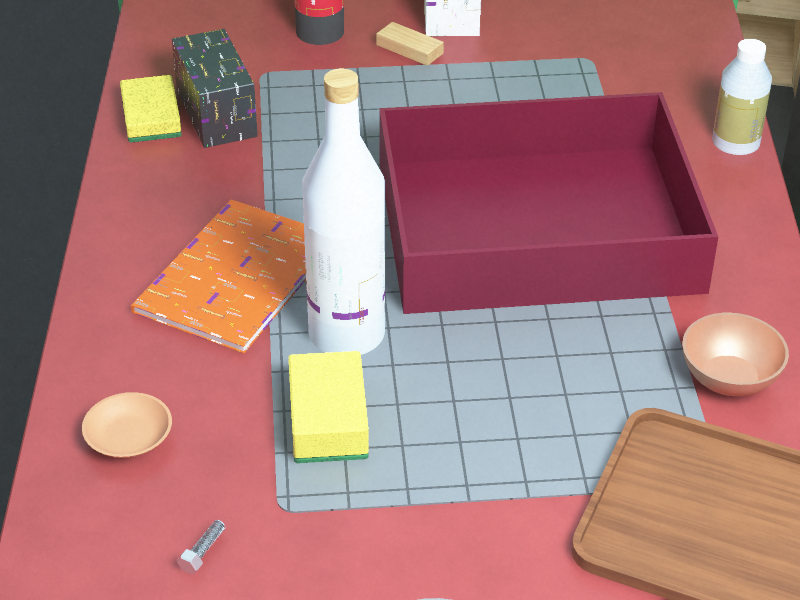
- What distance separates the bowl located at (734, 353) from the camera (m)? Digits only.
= 1.63
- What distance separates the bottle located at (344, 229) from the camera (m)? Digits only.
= 1.53
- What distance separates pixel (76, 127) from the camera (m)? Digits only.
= 3.07
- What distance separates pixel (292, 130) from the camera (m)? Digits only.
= 1.91
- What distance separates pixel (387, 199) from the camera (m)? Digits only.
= 1.79
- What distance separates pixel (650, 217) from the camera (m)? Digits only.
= 1.79
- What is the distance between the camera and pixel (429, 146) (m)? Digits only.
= 1.85
